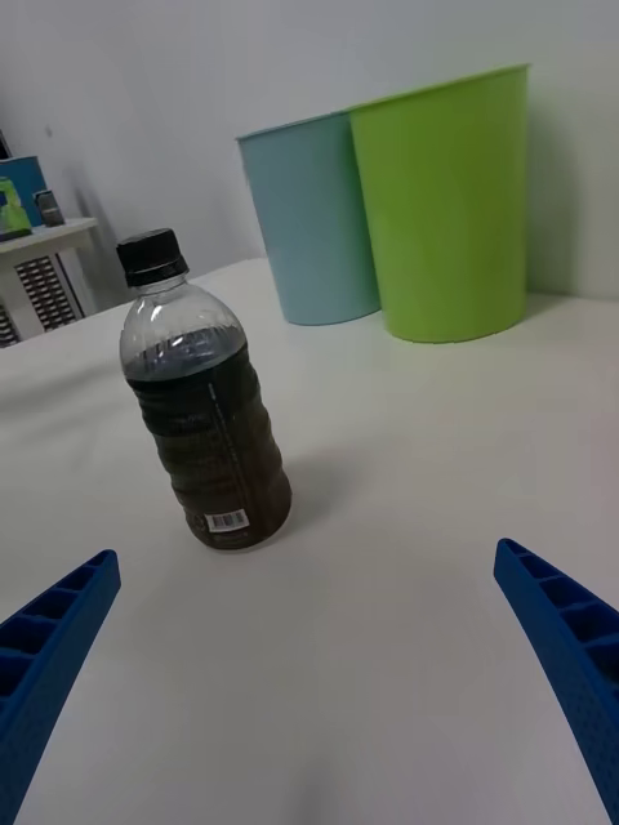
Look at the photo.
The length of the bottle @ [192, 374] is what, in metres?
0.182
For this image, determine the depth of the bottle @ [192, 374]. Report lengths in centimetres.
24.9
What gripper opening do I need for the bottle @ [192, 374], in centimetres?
6.2
